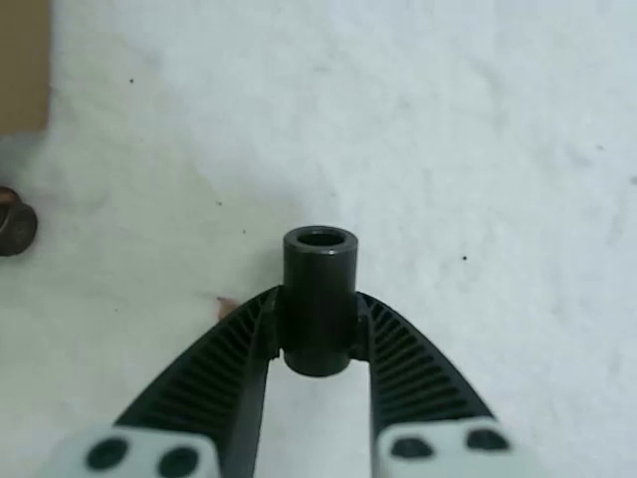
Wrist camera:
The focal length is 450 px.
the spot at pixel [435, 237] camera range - 13.4 cm
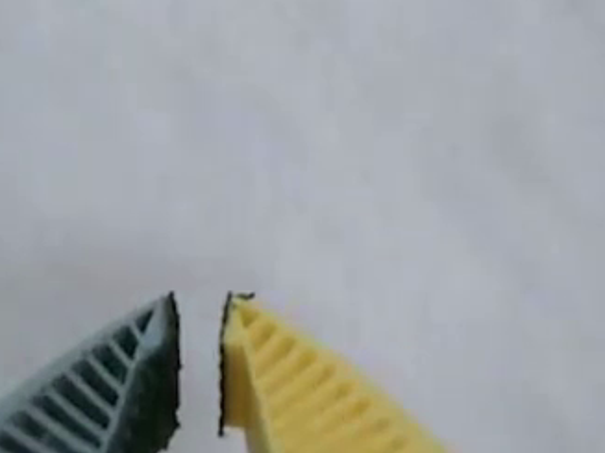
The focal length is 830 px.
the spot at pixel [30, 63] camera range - 19.8 cm
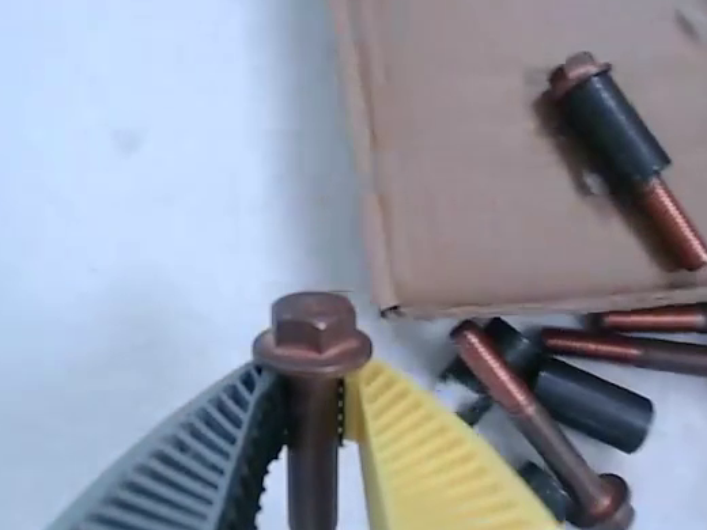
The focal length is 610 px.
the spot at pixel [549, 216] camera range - 21.0 cm
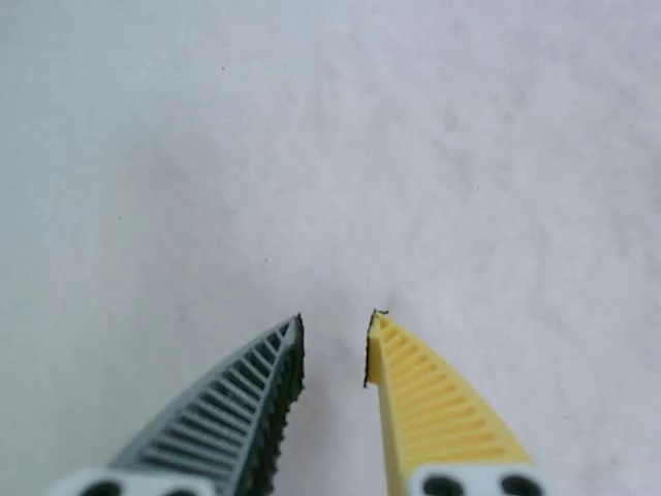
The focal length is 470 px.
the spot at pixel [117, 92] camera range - 22.7 cm
